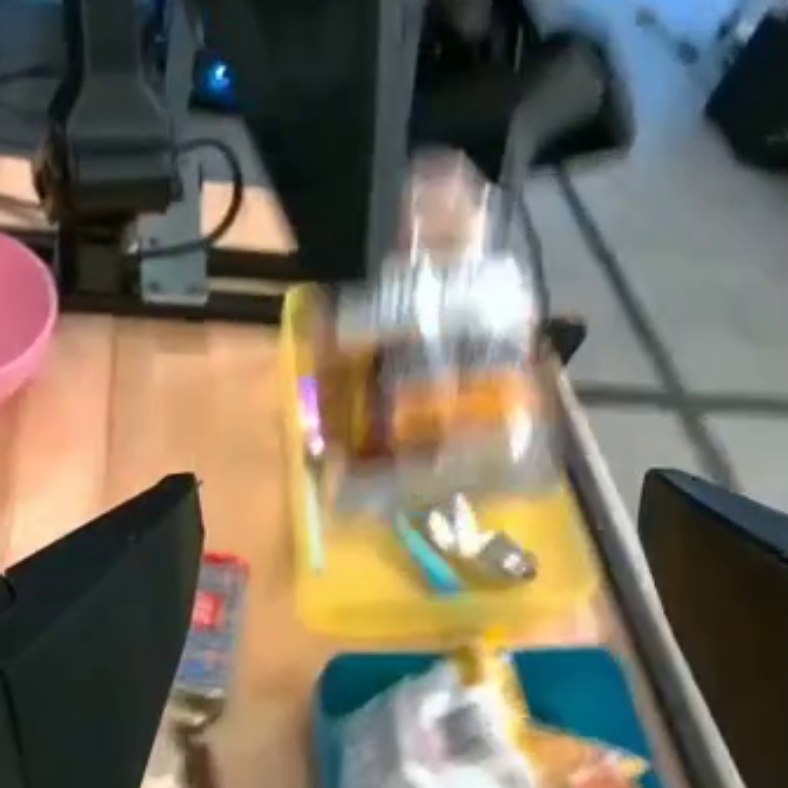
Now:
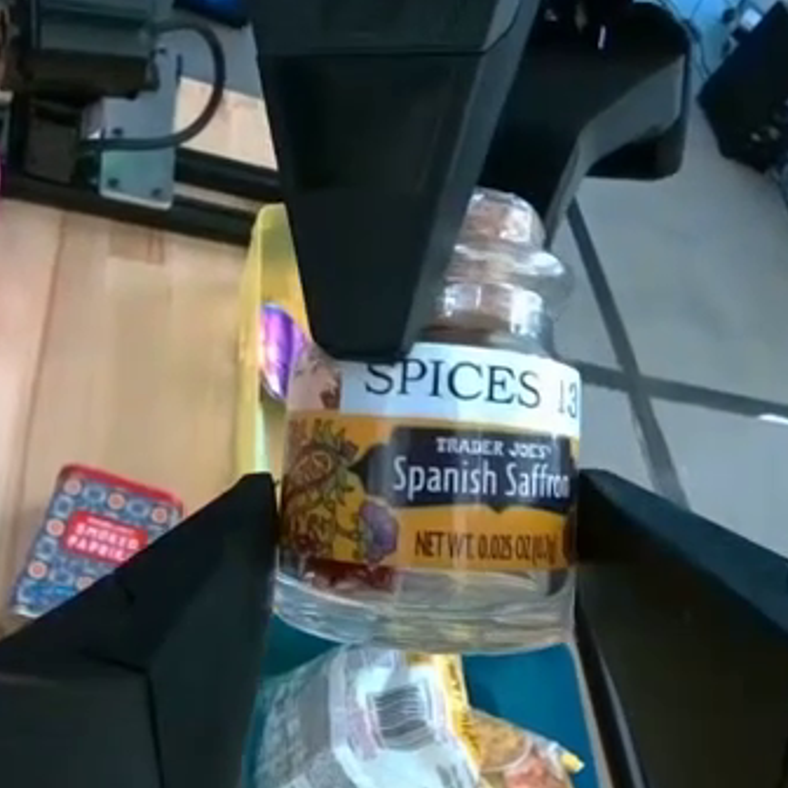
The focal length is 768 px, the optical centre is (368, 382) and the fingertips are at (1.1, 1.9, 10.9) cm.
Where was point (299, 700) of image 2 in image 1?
[370, 731]
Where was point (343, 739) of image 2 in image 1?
[413, 759]
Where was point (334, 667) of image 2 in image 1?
[398, 698]
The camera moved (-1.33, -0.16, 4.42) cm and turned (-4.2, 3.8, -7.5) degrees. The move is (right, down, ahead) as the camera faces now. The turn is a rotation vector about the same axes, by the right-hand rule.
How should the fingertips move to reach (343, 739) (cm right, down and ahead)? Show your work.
In image 1: (413, 759)
Lens distortion: small
Without the rotation = (413, 759) rotated by (4.2, -3.8, 7.5) degrees = (317, 691)
Parallax in y = 691 - 739 = -48 px
Pixels from centre = 691 - 382 = 309 px
Depth = (focal length · move down - pixels from centre · move ahead) / parallax = (768 · (-0.16) - 309 · 4.42) / (-48) = (-122.88 - 1365.78) / (-48) = -1488.66 / (-48) = 31.0 cm
Right of the camera = (x - centre x) · depth / focal length = (343 - 368) · 31.0 / 768 = -1.0 cm
Down from the camera = (y - centre y) · depth / focal length = (739 - 382) · 31.0 / 768 = 14.4 cm
Offset = (right, down, depth) - fingertips = (-1.0, 14.4, 31.0) - (1.1, 1.9, 10.9) = (-2.1, 12.5, 20.1) cm
Would closing now pinch that exact spot? no
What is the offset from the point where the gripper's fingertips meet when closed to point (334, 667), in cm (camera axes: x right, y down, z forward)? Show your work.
In image 1: (398, 698)
Lens distortion: small
Without the rotation = (398, 698) rotated by (4.2, -3.8, 7.5) degrees = (310, 632)
Parallax in y = 632 - 667 = -35 px
Pixels from centre = 632 - 382 = 250 px
Depth = (focal length · move down - pixels from centre · move ahead) / parallax = (768 · (-0.16) - 250 · 4.42) / (-35) = (-122.88 - 1105) / (-35) = -1227.88 / (-35) = 35.1 cm
Right of the camera = (x - centre x) · depth / focal length = (334 - 368) · 35.1 / 768 = -1.6 cm
Down from the camera = (y - centre y) · depth / focal length = (667 - 382) · 35.1 / 768 = 13.0 cm
Offset = (right, down, depth) - fingertips = (-1.6, 13.0, 35.1) - (1.1, 1.9, 10.9) = (-2.7, 11.1, 24.2) cm
Would closing now pinch that exact spot? no
